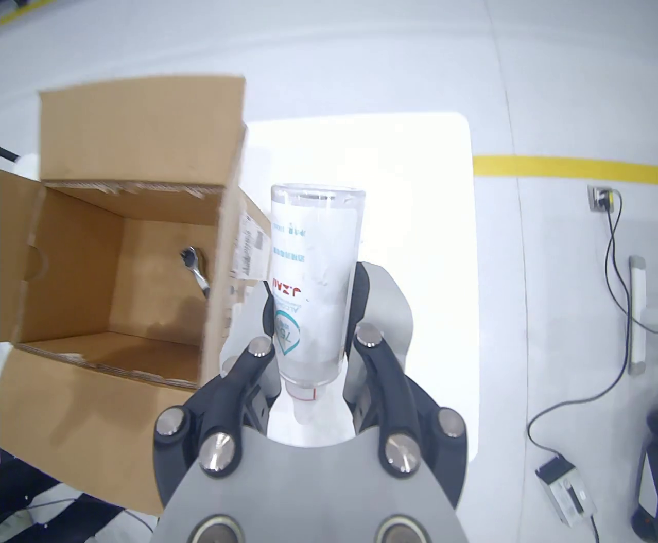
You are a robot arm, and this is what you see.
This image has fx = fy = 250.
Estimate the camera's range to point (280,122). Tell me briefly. 451 millimeters from the camera.
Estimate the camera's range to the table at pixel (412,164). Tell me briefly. 434 millimeters from the camera.
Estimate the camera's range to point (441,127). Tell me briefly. 440 millimeters from the camera.
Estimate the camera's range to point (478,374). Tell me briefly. 395 millimeters from the camera.
